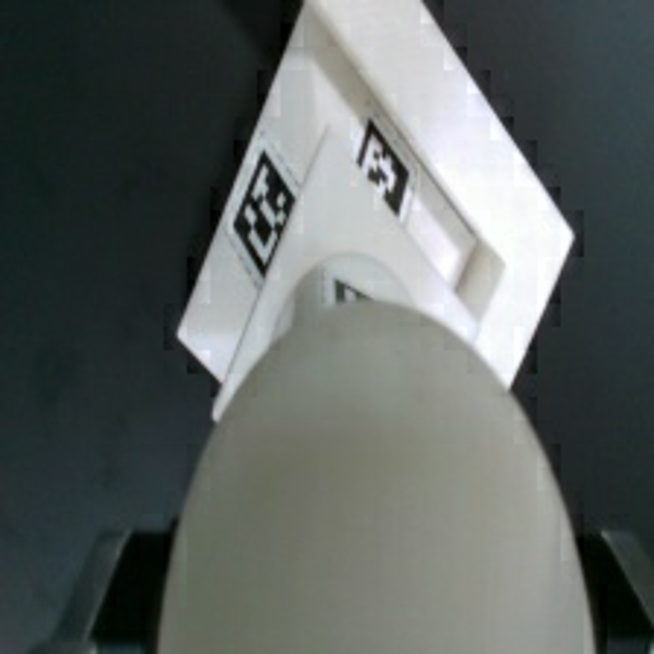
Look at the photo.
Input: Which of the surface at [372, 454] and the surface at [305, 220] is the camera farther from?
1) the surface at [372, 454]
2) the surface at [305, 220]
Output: 2
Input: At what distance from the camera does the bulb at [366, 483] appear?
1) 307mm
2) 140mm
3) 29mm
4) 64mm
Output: 4
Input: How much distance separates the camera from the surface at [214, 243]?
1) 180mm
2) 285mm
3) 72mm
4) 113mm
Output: 1
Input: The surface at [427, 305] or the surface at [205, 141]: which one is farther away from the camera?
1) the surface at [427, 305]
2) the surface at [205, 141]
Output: 2
